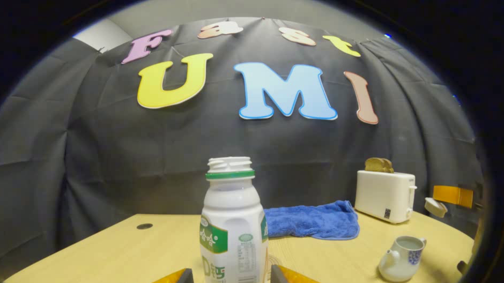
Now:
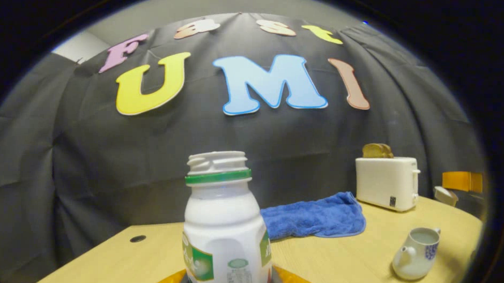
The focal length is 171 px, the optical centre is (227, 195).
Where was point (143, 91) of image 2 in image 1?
[164, 87]
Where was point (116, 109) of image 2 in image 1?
[136, 101]
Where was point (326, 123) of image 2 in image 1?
[334, 134]
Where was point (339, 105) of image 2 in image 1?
[348, 118]
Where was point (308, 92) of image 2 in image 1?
[320, 104]
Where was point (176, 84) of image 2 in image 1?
[197, 83]
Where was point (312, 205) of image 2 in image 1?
[312, 209]
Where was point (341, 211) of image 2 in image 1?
[338, 217]
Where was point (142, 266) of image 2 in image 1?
[148, 251]
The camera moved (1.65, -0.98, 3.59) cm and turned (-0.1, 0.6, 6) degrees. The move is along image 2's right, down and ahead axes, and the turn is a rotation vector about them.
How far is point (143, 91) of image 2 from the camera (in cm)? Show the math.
Same point in image 1: (164, 87)
Lens distortion: too large to triangulate
Depth by eye ~ 49.1 cm
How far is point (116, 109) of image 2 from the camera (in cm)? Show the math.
Same point in image 1: (136, 101)
Lens distortion: too large to triangulate
Depth by eye ~ 50.3 cm
